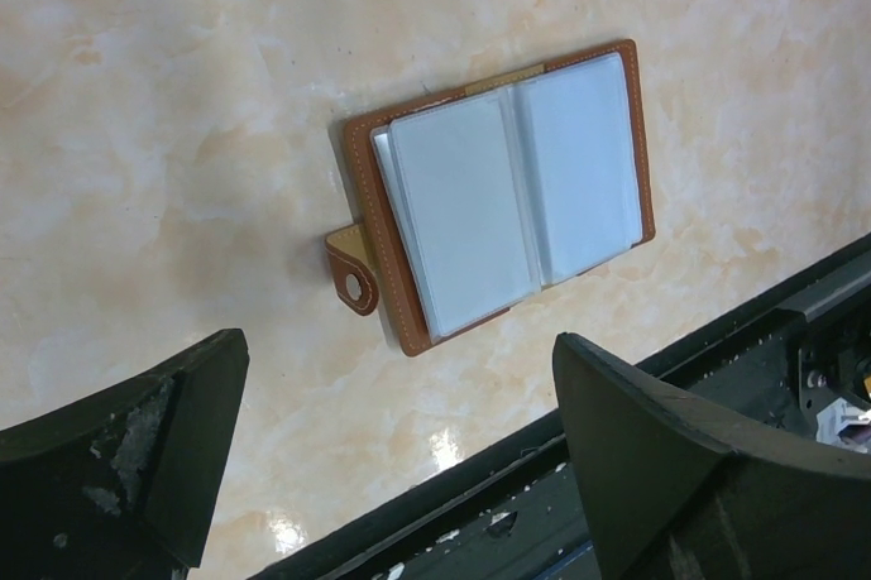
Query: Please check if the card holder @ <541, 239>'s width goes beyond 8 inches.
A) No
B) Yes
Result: A
